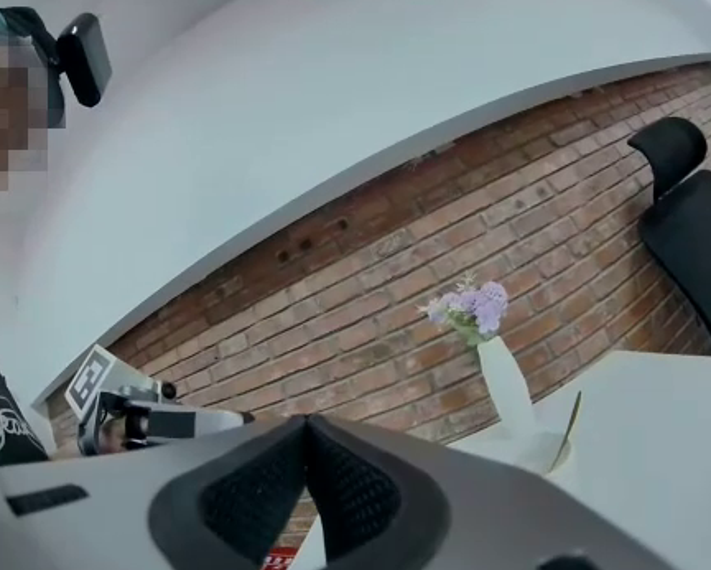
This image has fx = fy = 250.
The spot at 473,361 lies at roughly 0.580 m from the camera.
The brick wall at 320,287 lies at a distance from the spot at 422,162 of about 0.464 m.
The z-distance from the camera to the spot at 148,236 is 0.656 m.
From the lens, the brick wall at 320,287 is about 0.677 m away.
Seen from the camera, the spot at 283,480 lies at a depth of 0.083 m.
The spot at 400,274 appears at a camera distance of 0.647 m.
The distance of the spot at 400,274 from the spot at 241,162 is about 0.547 m.
